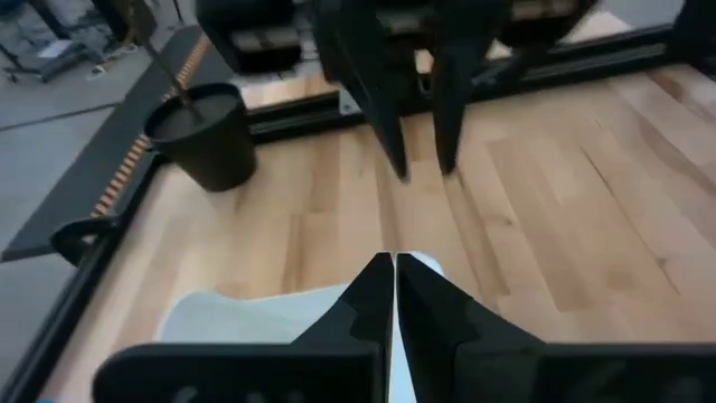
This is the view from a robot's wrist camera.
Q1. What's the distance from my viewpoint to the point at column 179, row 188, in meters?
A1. 0.486m

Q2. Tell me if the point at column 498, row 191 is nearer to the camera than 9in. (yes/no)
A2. no

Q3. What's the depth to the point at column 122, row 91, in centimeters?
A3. 289.2cm

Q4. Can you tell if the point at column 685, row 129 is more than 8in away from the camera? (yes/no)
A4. yes

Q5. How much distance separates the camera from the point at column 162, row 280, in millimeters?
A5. 381mm

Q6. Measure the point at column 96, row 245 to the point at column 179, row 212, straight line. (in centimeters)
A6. 9.5cm

